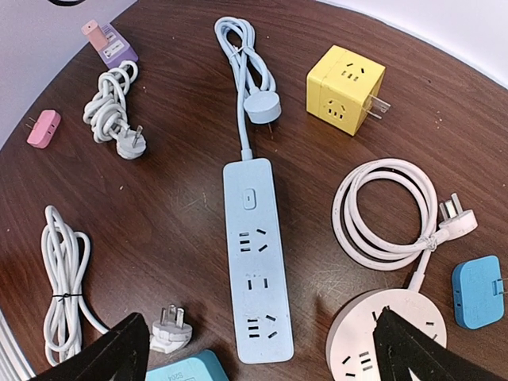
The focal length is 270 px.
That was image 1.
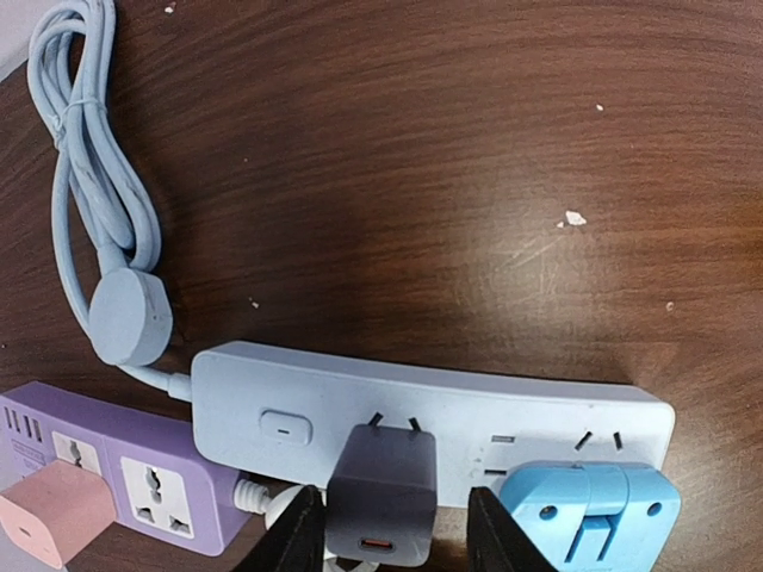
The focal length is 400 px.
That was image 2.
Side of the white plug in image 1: left.
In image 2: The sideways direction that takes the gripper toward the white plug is left.
